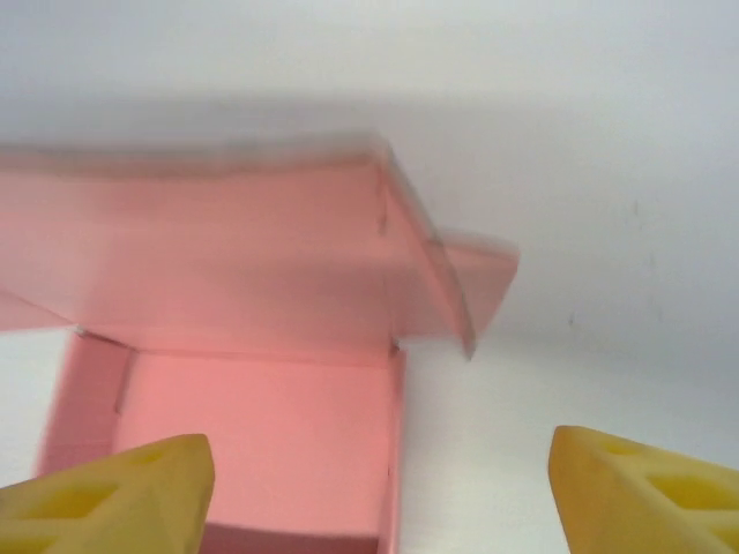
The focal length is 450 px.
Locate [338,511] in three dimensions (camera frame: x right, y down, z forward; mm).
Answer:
(-15, 108, 206)

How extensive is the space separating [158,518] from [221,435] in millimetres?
156

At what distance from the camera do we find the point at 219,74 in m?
0.285

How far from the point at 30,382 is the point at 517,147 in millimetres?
293

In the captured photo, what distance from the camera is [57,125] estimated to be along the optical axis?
28.4 cm

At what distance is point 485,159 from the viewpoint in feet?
0.831

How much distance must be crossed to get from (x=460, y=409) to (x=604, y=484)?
14.6 cm

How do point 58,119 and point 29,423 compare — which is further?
point 58,119

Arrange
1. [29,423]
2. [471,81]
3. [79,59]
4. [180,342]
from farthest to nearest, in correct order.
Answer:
[79,59], [471,81], [29,423], [180,342]

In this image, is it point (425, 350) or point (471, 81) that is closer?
point (425, 350)

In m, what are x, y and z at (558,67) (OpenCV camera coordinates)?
(0.111, -0.125, 0.268)

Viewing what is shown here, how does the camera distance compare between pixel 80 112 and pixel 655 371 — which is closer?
pixel 655 371

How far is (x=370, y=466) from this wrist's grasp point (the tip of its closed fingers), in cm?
12.8

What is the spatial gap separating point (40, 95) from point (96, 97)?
39 millimetres

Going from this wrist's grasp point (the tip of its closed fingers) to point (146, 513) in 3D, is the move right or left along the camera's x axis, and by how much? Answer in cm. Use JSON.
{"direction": "left", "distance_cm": 3.6}

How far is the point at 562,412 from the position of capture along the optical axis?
0.211 m

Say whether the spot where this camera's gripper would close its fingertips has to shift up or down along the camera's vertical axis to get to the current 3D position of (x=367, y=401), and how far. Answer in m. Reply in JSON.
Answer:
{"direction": "down", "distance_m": 0.025}

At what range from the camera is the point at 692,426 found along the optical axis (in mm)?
205

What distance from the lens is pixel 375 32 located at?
286mm

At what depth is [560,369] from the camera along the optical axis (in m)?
0.217

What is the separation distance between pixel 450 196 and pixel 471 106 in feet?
0.197

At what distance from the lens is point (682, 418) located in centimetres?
20.6

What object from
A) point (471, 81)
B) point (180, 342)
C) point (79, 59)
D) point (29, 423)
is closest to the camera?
point (180, 342)

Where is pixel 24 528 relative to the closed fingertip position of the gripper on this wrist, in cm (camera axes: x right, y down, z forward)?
(-4.8, -0.2, -3.3)

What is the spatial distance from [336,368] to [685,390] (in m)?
0.166

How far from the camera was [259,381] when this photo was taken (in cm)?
22.6

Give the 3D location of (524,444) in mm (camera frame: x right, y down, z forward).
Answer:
(71, 78, 208)
